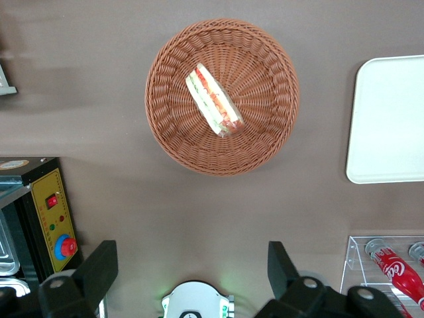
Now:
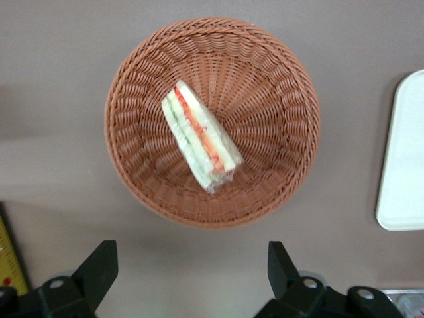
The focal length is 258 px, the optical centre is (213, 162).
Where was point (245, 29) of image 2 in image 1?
[246, 27]
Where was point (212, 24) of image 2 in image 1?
[223, 23]
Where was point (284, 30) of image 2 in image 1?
[275, 28]
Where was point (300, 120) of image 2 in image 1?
[285, 93]
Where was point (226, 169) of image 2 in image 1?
[231, 121]
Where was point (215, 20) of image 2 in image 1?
[226, 21]
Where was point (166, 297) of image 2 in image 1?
[181, 239]
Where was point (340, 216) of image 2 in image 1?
[319, 172]
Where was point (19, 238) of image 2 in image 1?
[70, 187]
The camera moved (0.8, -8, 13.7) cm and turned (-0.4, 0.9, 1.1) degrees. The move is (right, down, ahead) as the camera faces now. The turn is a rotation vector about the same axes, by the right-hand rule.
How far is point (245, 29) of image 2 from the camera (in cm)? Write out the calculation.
Match in image 1: (246, 27)
Lens distortion: small
Corrected for the turn = (246, 27) rotated by (0.4, -0.9, -1.1) degrees = (239, 24)
Disparity in x = 239 - 245 = -6 px, too small to triangulate
Depth ≈ 30.0 cm
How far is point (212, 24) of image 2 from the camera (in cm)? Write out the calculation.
Match in image 1: (223, 23)
Lens distortion: small
Corrected for the turn = (223, 23) rotated by (0.4, -0.9, -1.1) degrees = (216, 21)
Disparity in x = 216 - 212 = 4 px, too small to triangulate
Depth ≈ 30.1 cm
